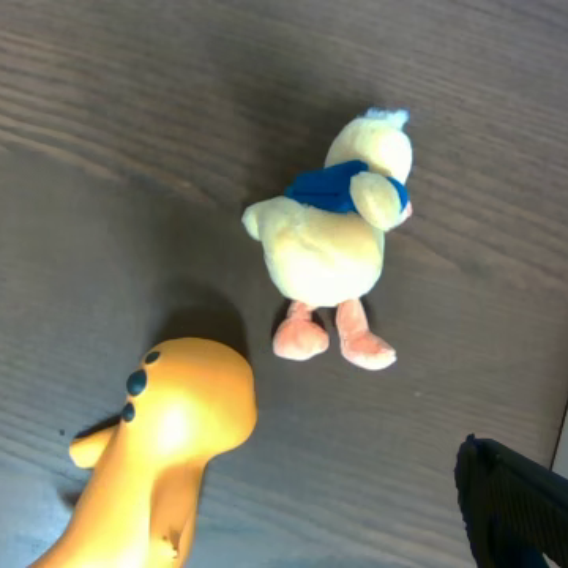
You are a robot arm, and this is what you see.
If we want the orange toy located at [188, 417] and the fuzzy cloth duck located at [319, 227] less likely to touch, which way should the orange toy located at [188, 417] be nudged sideways in the picture, right or left?
(A) right (B) left
B
If the arm must approach the fuzzy cloth duck located at [319, 227] from the side without crossing over the orange toy located at [188, 417] in the image, should it come from the right or left?
(A) left (B) right
B
